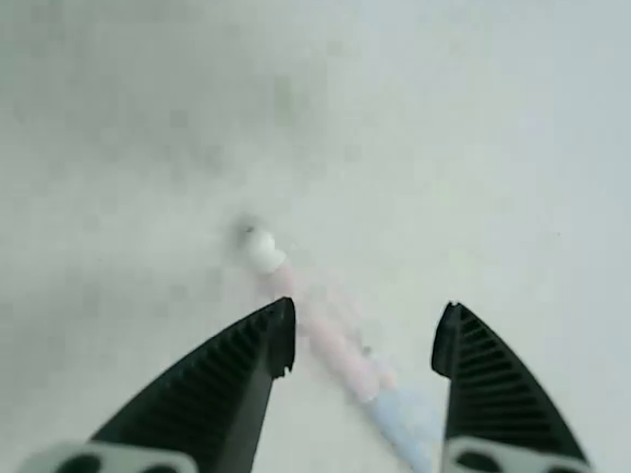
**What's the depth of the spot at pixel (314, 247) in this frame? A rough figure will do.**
215 mm

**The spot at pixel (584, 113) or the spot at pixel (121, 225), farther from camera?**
the spot at pixel (584, 113)

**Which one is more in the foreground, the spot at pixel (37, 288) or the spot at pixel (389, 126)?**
the spot at pixel (37, 288)

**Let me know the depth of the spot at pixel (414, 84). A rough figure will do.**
213 mm

